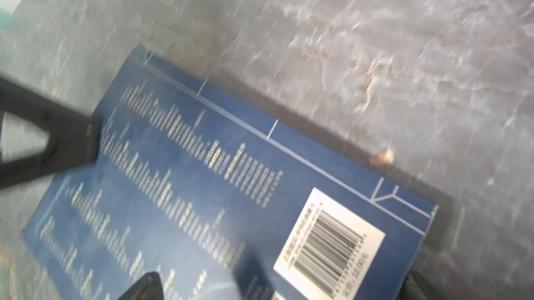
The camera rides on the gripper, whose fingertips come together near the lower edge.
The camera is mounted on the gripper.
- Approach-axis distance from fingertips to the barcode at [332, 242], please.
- 1.2 cm
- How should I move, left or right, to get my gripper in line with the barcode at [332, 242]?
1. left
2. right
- 2.
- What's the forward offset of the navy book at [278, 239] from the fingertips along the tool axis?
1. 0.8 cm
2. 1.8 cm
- 2.
